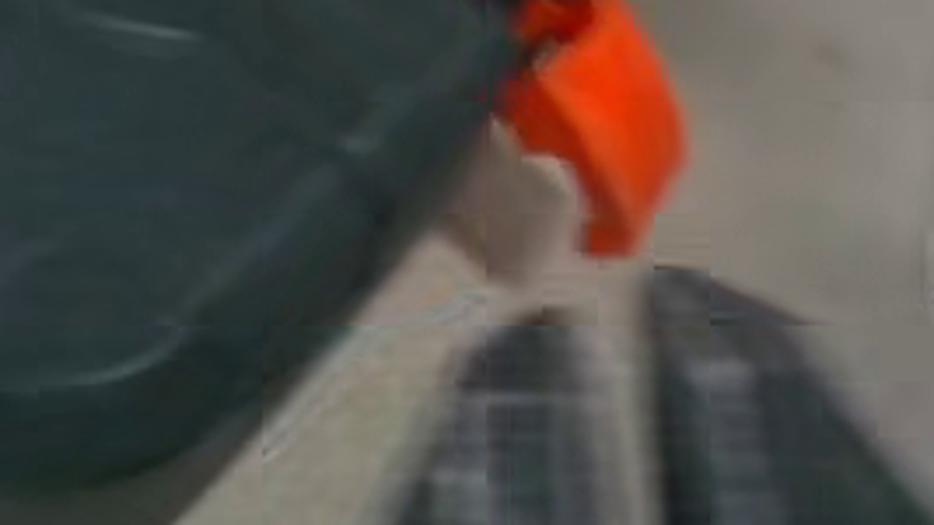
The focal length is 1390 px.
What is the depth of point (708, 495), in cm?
6.9
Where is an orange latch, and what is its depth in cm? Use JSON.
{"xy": [592, 103], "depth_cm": 21.4}
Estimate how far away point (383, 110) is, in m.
0.177
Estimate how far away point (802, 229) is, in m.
0.277
